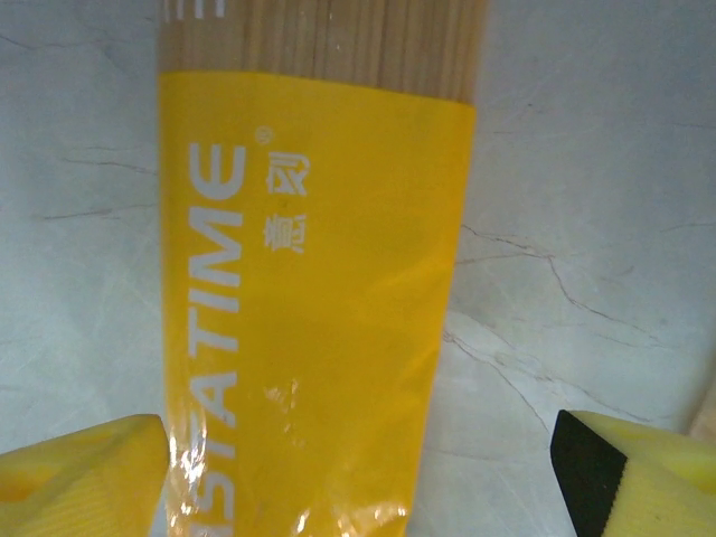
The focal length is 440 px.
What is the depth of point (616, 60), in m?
0.114
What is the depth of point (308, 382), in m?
0.112
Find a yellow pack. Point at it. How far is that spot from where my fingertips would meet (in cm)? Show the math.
Where the fingertips would meet: at (359, 435), depth ≈ 9.3 cm
Yellow pack: at (311, 195), depth ≈ 10.1 cm
Forward = object depth − fingertip depth = 10.1 − 9.3 = 0.8 cm
Right of the fingertips ≈ -1.1 cm
Down from the fingertips ≈ -5.2 cm
Distance = √(forward² + right² + down²) = √(0.8² + (-1.1)² + (-5.2)²) = 5.4 cm
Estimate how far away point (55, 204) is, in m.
0.137
